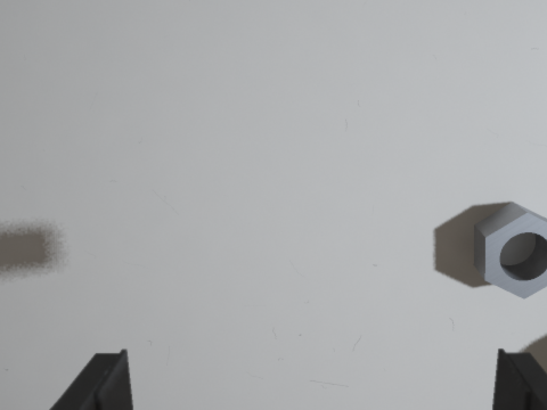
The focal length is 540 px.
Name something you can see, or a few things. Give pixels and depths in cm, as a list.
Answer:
- nut (529, 270): 22.0 cm

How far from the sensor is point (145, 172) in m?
0.232

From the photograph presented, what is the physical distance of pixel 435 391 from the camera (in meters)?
0.249

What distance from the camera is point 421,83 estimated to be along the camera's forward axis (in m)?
0.213

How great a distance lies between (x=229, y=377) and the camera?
0.255 m

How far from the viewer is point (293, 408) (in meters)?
0.257

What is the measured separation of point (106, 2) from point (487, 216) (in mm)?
177

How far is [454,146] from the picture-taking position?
218mm

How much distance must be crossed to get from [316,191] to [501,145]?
79mm

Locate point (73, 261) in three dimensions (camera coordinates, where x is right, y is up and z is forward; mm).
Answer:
(-88, -25, 246)

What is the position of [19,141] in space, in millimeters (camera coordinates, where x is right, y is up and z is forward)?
(-105, 26, 233)

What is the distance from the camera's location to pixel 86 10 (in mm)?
217

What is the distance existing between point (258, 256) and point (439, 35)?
118 mm

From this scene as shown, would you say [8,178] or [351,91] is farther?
[8,178]

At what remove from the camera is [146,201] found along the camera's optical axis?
23.6 cm

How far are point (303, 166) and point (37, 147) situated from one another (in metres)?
0.112
